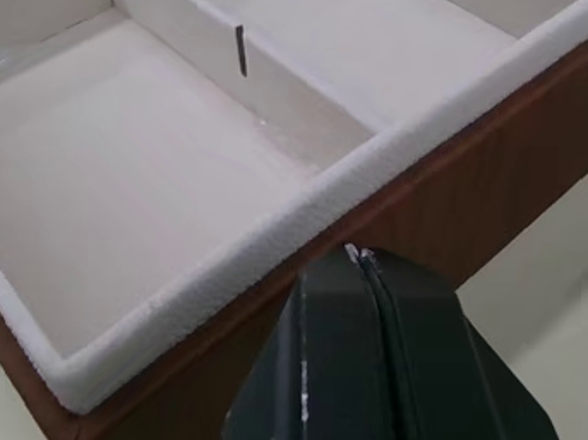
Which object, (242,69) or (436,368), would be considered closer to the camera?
(436,368)

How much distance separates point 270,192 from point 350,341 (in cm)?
10.3

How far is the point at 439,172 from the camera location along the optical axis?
0.120 meters

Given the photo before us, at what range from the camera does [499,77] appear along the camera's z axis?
126 mm

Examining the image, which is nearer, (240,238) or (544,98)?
(240,238)

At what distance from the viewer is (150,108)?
0.189m

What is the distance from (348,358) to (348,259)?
0.074ft

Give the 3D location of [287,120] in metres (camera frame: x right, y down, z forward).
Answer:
(-0.002, -0.025, 0.171)

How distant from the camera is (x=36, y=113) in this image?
191 millimetres

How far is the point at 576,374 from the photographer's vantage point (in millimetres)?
138

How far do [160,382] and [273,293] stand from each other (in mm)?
21

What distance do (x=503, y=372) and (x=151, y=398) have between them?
0.052m

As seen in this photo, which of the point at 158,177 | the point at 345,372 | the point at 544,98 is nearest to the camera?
the point at 345,372

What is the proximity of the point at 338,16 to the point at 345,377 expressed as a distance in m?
0.169

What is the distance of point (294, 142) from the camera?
173mm

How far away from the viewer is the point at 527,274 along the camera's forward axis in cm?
15.2

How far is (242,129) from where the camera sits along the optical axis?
0.180 m

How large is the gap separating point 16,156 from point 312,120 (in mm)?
82

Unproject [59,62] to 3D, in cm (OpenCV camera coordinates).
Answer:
(-7.2, -4.8, 20.4)

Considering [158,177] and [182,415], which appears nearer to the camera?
[182,415]

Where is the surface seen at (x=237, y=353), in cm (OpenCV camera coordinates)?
(-0.9, 2.1, 10.6)

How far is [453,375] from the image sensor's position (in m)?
0.063

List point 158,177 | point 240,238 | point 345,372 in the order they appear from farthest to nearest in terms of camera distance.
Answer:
point 158,177
point 240,238
point 345,372
